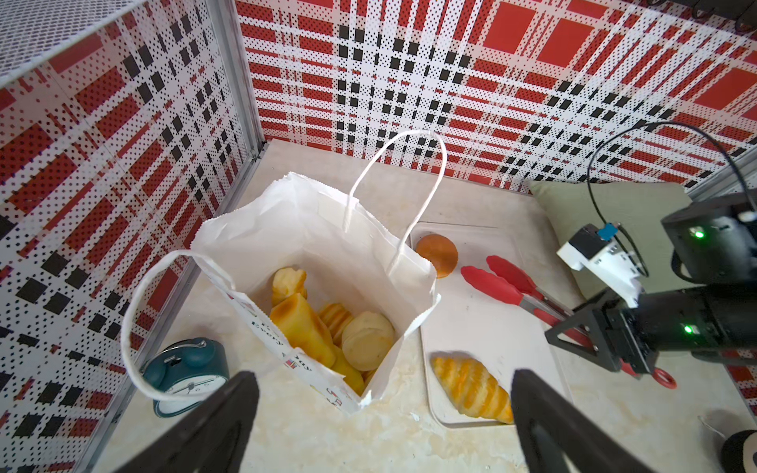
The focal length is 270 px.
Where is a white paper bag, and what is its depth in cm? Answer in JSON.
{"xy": [328, 228], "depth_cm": 34.4}
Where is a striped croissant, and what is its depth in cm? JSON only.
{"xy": [471, 386], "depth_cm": 41.6}
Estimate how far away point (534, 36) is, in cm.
50.3
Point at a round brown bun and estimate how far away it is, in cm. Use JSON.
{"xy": [437, 253], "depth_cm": 54.7}
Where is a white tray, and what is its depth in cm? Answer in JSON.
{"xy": [471, 327], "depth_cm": 52.1}
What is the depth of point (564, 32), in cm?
49.3
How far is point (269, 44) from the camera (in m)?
0.55
